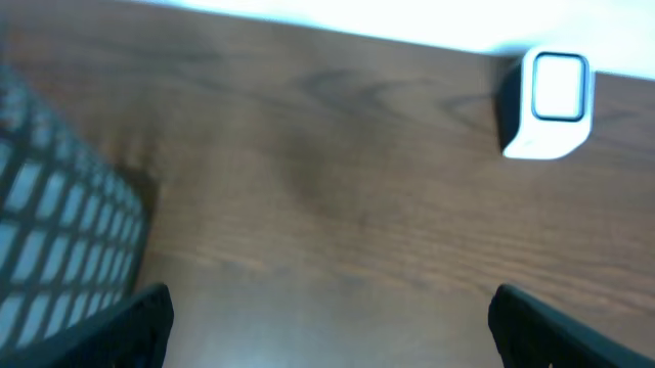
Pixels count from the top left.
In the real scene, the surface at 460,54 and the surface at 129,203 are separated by 47.9 cm, point to point.
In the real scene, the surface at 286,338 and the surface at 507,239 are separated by 29.2 cm, point to point.
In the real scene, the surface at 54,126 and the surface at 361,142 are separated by 31.7 cm, point to point.
